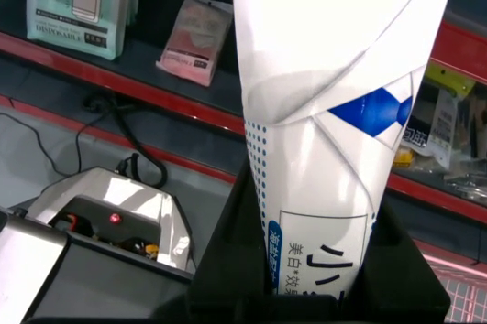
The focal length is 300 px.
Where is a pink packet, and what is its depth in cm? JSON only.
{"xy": [189, 59], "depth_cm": 66.5}
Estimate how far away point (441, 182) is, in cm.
70.2
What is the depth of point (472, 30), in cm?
28.8
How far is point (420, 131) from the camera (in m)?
0.63
